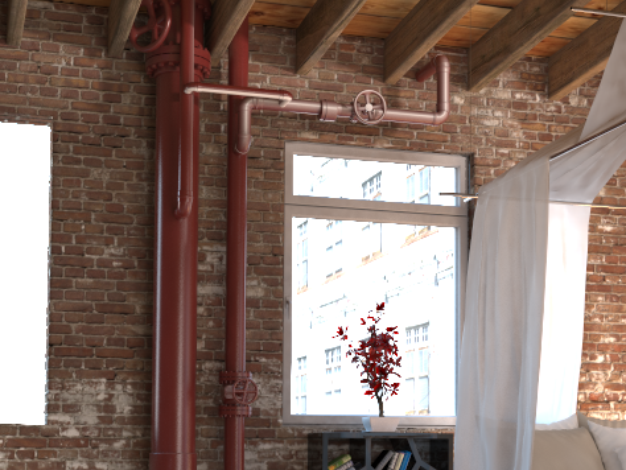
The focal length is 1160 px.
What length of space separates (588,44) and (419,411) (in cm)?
254

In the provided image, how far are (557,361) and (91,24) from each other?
339 cm

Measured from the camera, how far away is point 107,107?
7.09 m

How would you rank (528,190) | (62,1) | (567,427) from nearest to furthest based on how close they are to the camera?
(528,190)
(567,427)
(62,1)

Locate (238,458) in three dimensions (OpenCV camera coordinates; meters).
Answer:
(-0.43, 1.30, 6.69)

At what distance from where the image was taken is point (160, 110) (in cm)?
693

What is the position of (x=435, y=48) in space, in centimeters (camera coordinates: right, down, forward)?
(79, -120, 781)

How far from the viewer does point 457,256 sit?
25.3 feet

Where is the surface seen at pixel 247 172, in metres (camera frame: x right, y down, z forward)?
(-0.41, -0.38, 7.28)

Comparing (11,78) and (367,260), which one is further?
(367,260)

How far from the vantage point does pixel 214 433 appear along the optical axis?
6920 mm

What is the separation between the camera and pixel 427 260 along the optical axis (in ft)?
25.1

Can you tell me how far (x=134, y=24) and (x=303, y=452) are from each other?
2.73 meters

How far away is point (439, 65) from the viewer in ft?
24.2

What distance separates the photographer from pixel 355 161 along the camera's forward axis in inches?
299

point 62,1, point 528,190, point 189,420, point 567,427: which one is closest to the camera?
point 528,190

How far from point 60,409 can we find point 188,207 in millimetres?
1386

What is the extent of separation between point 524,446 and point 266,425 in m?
2.06

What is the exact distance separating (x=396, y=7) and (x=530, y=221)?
6.91ft

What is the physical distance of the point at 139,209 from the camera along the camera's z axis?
23.1 feet

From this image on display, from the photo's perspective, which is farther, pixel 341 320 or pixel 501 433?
pixel 341 320

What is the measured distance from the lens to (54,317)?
6763 millimetres

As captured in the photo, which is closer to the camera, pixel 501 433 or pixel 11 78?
pixel 501 433
